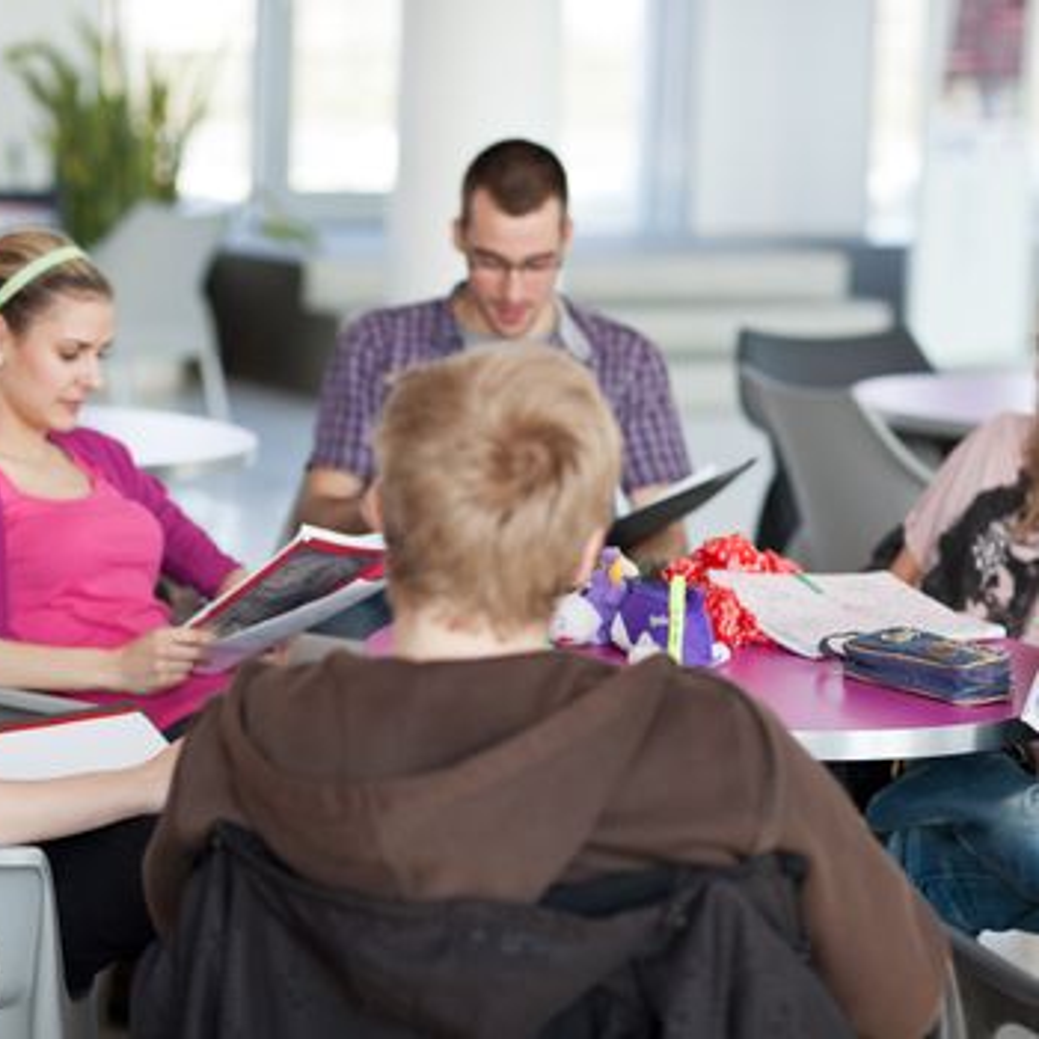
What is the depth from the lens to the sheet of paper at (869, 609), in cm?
317.6
